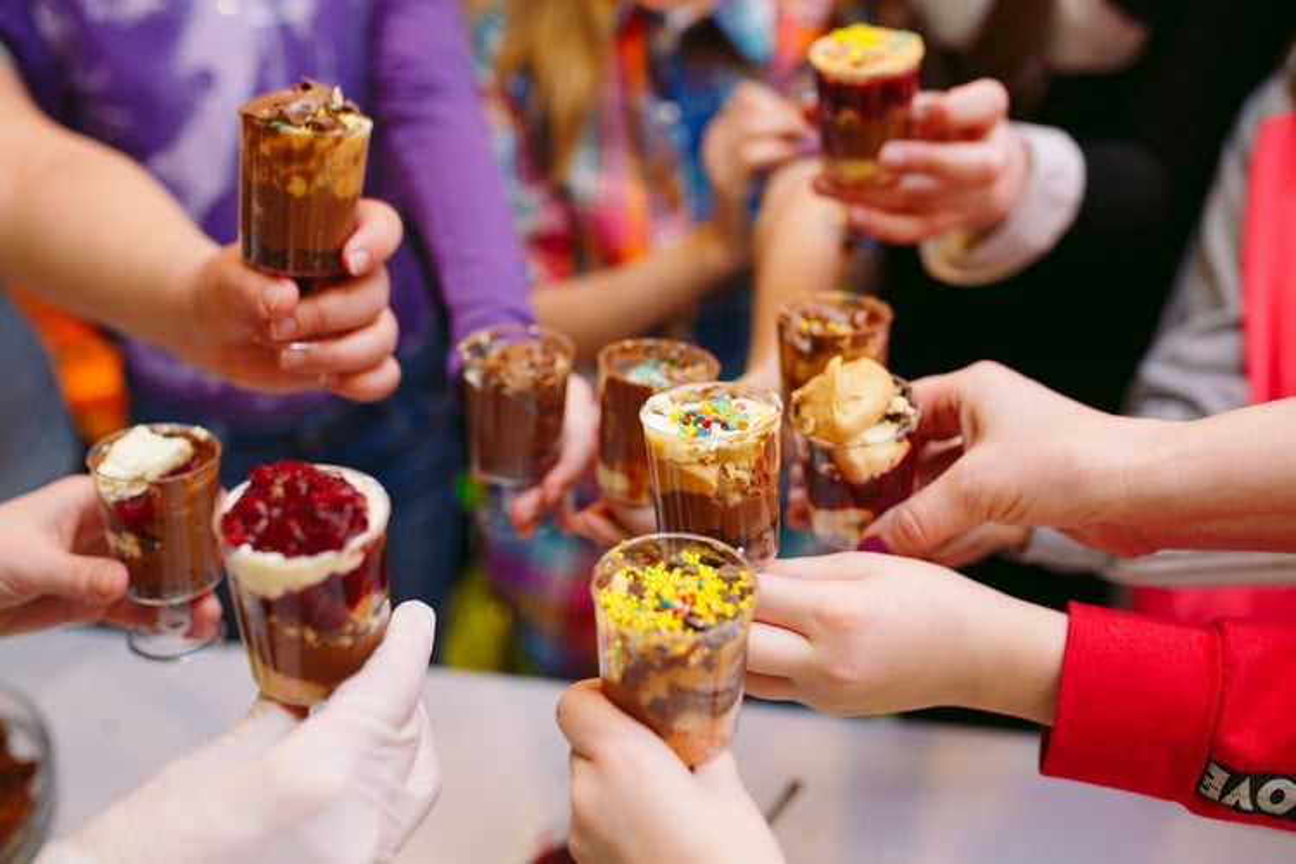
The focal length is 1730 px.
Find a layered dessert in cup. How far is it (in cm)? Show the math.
Position in the image: (306, 574)
Edge pixels: (303, 462), (310, 705)
Size in the image = √((310 − 303)² + (705 − 462)²) = 243 px
Actual size ≈ 7.3 cm
Depth = focal length × actual size / size in the image = 1730 × 7.3 / 243 = 52.0 cm
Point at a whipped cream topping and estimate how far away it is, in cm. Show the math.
Position in the image: (304, 565)
Edge pixels: (232, 578), (391, 507)
Size in the image = √((391 − 232)² + (578 − 507)²) = 174 px
Actual size ≈ 5.1 cm
Depth = focal length × actual size / size in the image = 1730 × 5.1 / 174 = 50.7 cm
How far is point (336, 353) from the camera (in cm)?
67.3
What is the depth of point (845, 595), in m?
0.562
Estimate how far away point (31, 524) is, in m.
0.607
